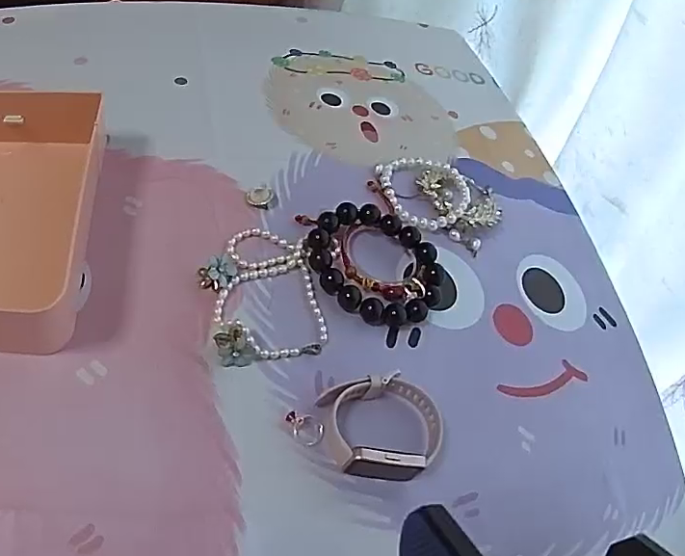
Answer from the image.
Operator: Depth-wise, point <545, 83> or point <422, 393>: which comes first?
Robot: point <422, 393>
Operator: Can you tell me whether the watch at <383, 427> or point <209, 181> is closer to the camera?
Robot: watch at <383, 427>
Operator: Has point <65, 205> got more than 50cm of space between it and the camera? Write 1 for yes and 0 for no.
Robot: 0
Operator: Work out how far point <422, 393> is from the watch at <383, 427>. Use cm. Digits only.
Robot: 3.1
